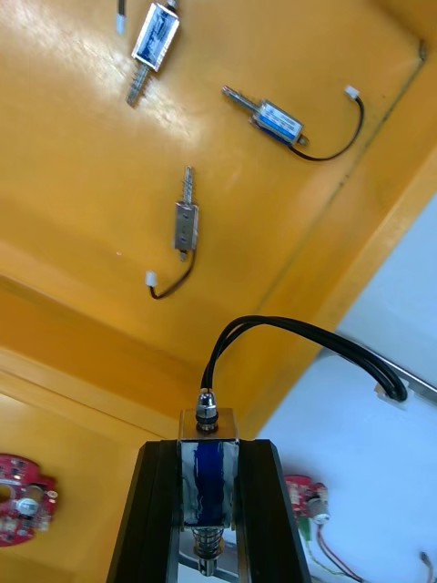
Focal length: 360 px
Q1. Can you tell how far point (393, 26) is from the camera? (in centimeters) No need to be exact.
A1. 22

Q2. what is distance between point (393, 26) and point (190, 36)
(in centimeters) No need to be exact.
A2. 12

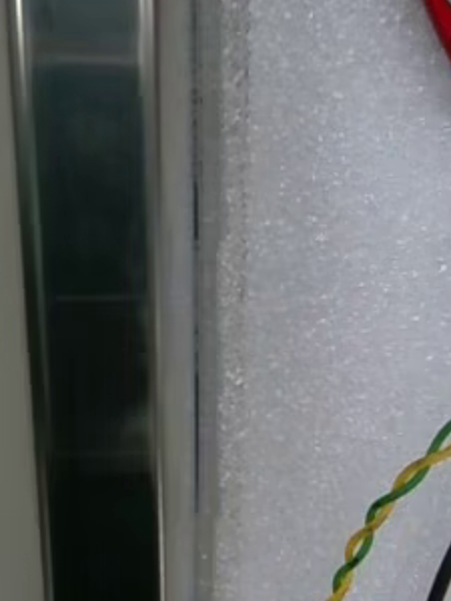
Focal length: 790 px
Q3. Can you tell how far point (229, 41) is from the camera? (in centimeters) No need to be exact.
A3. 9

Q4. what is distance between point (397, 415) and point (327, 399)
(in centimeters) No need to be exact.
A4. 1

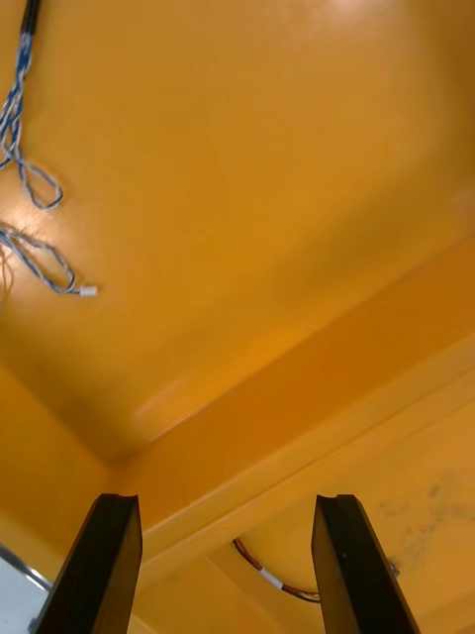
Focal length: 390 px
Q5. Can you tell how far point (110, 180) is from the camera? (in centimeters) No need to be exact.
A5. 19

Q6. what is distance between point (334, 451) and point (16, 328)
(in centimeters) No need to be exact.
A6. 18

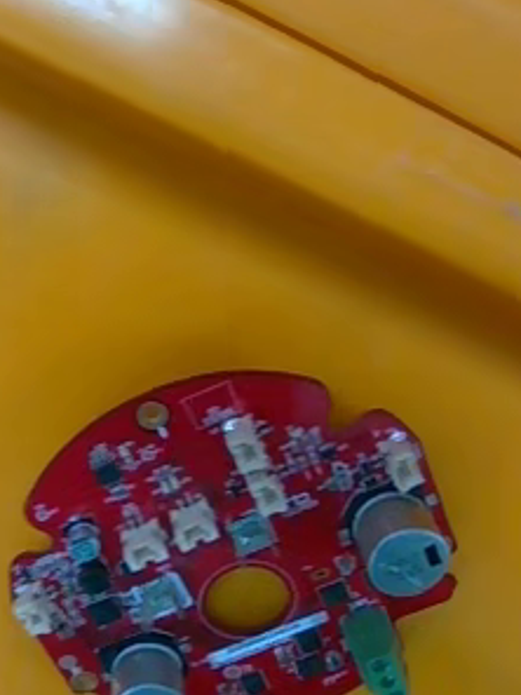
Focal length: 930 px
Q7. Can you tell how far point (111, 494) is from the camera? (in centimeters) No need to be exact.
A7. 18

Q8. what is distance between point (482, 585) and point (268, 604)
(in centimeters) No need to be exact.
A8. 5

